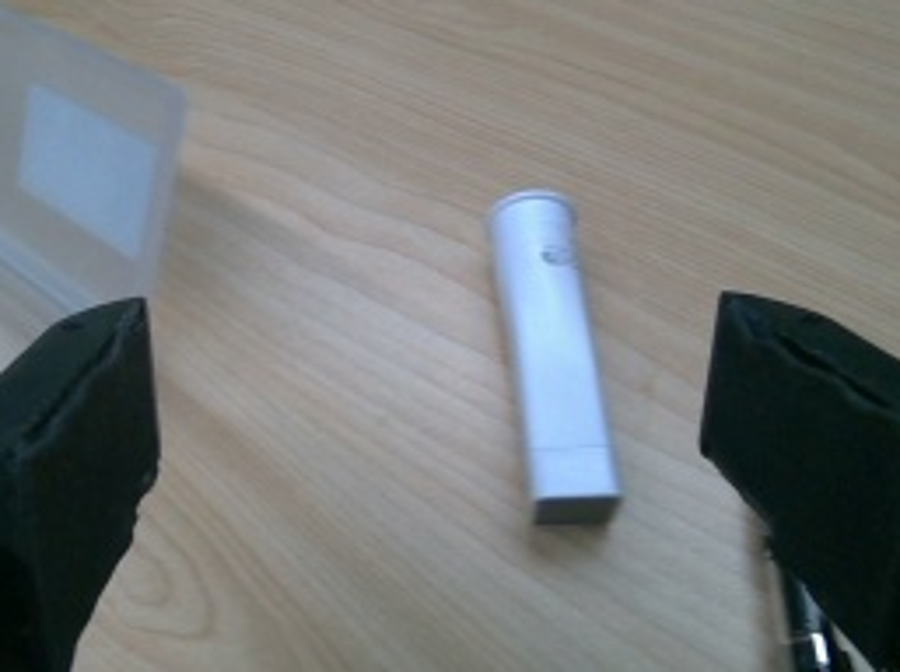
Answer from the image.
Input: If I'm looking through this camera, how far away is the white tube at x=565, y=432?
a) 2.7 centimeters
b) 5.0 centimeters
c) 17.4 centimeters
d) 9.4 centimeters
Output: c)
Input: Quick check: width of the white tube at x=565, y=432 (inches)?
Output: 0.7 inches
